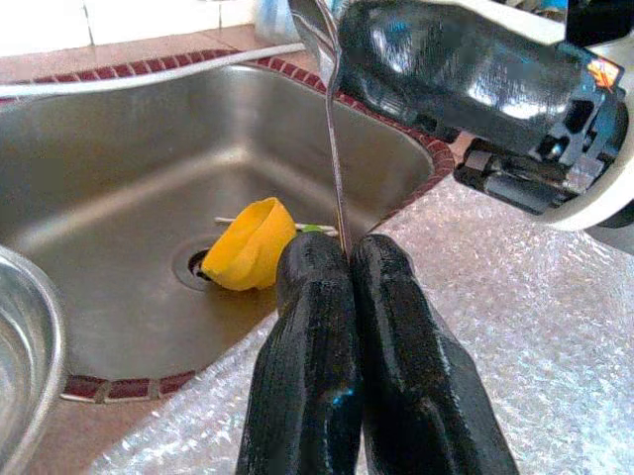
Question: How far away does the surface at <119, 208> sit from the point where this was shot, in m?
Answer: Approximately 0.465 meters.

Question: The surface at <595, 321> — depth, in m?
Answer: Approximately 0.247 meters.

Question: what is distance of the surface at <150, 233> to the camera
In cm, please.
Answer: Approximately 45.7 centimeters.

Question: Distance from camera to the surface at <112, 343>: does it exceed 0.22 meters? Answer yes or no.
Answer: Yes.

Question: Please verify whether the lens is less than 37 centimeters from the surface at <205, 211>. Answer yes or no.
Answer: No.

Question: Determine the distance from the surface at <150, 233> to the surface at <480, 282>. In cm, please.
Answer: Approximately 36.3 centimeters.

